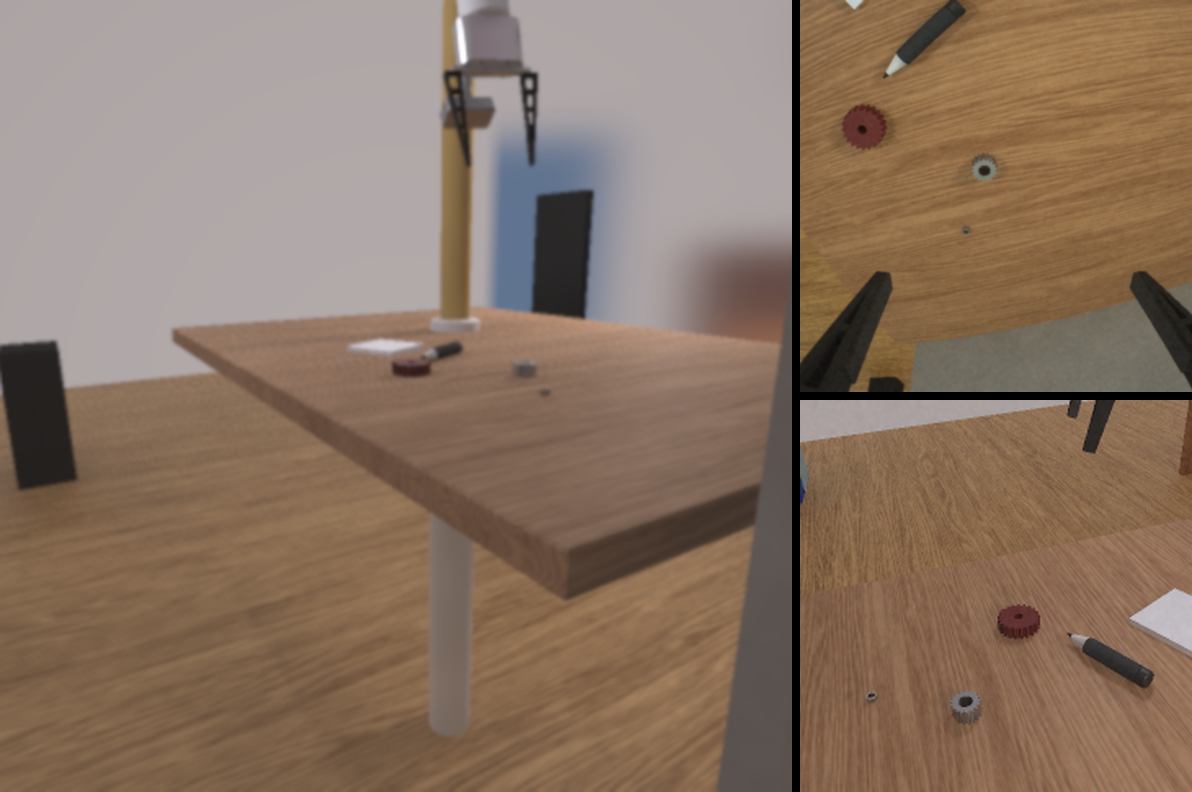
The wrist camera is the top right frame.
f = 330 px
**Question:** Does the gear near column 984, row 172 lie farther from the camera than the marker near column 925, row 35? Yes or no?
**Answer:** Yes

**Question:** Is point column 922, row 350 set back farther from the camera than point column 916, row 146? Yes or no?
**Answer:** Yes

**Question:** whether point column 957, row 4 is farther from the viewer than point column 1060, row 152
Yes or no?
**Answer:** No

**Question:** Which sits further from the lens, point column 906, row 348 or point column 901, row 305?
**Answer:** Point column 906, row 348

